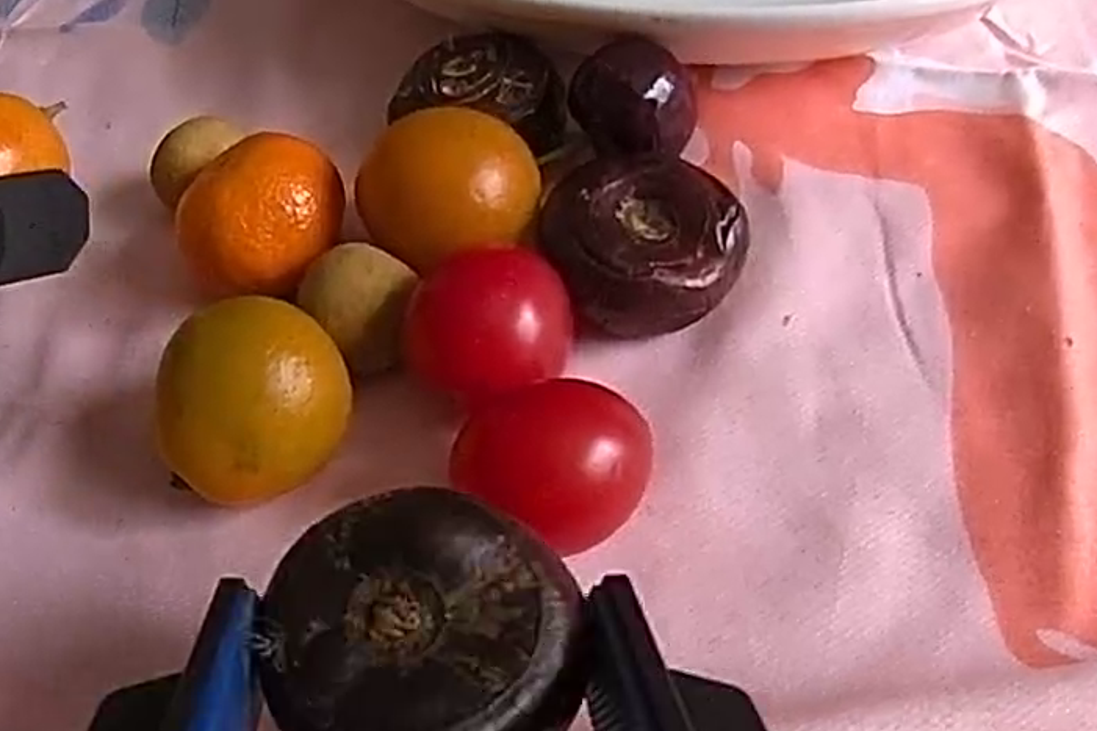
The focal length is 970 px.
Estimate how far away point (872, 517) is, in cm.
15.3
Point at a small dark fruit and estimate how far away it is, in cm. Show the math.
Position in the image: (631, 99)
Edges: (568, 97), (695, 97)
Apparent size = 695 - 568 = 127 px
Real size ~ 2.7 cm
Depth = focal length * real size / apparent size = 970 * 2.7 / 127 = 20.6 cm
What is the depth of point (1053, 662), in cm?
12.7
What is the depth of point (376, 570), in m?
0.114
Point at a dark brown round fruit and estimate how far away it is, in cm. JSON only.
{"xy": [423, 628], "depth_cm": 11.0}
